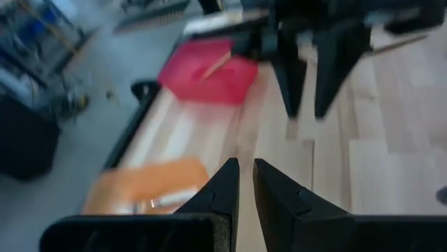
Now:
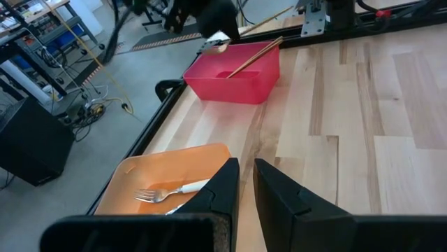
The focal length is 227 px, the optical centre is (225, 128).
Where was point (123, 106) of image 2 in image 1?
[108, 94]
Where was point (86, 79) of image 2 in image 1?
[65, 66]
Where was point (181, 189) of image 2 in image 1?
[159, 201]
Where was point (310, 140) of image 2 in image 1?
[286, 144]
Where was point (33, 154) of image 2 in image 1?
[17, 152]
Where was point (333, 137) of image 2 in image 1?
[309, 142]
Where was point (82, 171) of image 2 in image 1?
[71, 165]
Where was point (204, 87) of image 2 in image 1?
[180, 89]
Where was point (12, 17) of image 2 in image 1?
out of view
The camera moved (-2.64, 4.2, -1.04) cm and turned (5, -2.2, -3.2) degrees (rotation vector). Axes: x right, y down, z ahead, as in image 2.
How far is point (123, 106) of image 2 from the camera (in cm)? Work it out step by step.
Match in image 1: (108, 94)
Lens distortion: small
Corrected for the turn = (108, 94) rotated by (-5, 2.2, 3.2) degrees = (121, 108)
Disparity in x = 121 - 123 = -2 px, too small to triangulate
Estimated depth ≈ 248.5 cm
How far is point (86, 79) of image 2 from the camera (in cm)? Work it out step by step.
Match in image 1: (65, 66)
Lens distortion: small
Corrected for the turn = (65, 66) rotated by (-5, 2.2, 3.2) degrees = (84, 80)
Disparity in x = 84 - 86 = -2 px, too small to triangulate
Estimated depth ≈ 354.8 cm
